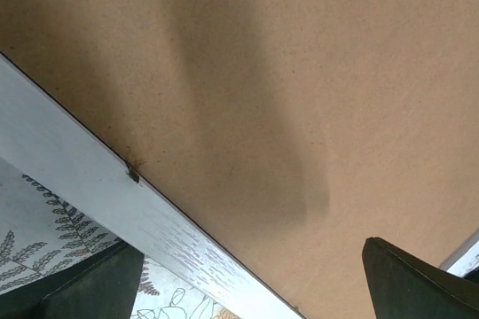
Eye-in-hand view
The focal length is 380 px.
lateral correction for the board seen at (379, 110) (centimetres; positive means left) ... -5
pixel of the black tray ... No black tray in view
